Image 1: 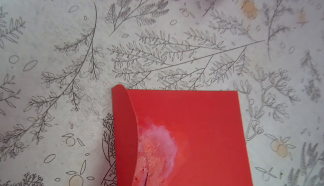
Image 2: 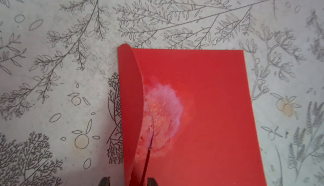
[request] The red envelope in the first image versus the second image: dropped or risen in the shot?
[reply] Dropped.
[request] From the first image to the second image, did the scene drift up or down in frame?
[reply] Up.
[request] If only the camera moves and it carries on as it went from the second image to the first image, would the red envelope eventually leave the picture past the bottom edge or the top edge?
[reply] The bottom edge.
